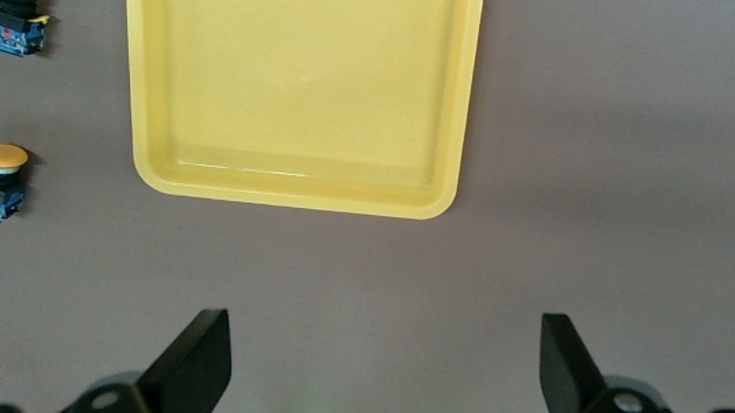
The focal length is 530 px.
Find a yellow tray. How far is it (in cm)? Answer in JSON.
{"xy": [301, 89], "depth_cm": 54.6}
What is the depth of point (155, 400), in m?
0.112
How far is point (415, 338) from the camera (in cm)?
63.2
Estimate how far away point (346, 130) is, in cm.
56.0
